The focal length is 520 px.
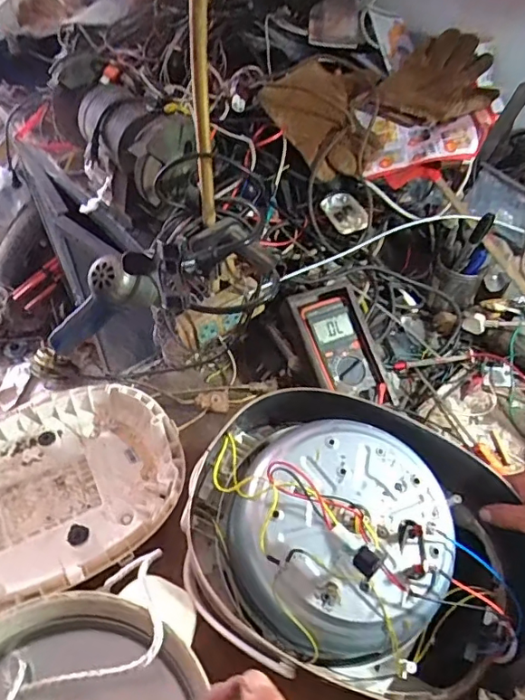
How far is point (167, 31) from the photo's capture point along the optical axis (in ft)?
3.522

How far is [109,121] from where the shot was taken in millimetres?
931

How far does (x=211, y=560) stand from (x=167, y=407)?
0.889 feet

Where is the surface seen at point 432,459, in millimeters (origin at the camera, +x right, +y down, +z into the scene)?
(210, 136, 637)

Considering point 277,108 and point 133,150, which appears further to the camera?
point 277,108

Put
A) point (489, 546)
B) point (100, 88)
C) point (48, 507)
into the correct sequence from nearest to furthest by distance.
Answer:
1. point (489, 546)
2. point (48, 507)
3. point (100, 88)

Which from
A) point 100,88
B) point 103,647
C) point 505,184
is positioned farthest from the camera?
point 100,88

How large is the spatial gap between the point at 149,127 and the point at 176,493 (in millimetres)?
597

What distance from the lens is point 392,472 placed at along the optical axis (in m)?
0.513

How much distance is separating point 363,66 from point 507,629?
95.9 cm

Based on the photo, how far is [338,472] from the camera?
0.504 m

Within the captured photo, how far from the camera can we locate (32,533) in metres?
0.634

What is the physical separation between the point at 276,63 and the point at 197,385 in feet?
2.172

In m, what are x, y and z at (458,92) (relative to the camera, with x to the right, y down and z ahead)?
(0.354, -0.465, 0.931)

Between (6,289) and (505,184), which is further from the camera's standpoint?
(6,289)

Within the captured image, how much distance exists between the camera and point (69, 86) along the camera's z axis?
1.019 m

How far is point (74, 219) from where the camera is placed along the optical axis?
1.156m

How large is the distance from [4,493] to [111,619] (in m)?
0.307

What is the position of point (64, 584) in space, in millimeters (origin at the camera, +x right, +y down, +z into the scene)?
(-219, 260, 571)

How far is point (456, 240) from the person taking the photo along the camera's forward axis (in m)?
0.860

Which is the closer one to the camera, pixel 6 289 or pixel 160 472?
pixel 160 472

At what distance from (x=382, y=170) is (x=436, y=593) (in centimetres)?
65.2

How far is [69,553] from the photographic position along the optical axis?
0.614 metres
